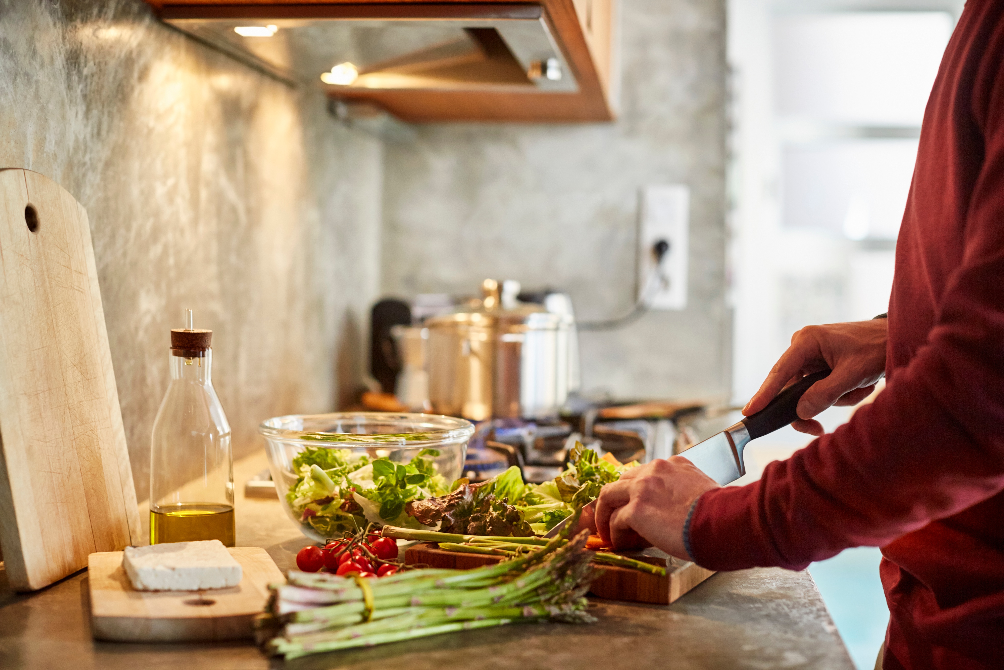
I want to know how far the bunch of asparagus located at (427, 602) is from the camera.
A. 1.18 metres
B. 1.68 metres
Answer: A
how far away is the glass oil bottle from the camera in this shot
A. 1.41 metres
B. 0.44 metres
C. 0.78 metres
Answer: A
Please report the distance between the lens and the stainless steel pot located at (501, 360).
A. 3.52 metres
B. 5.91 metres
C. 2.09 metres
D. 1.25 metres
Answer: C
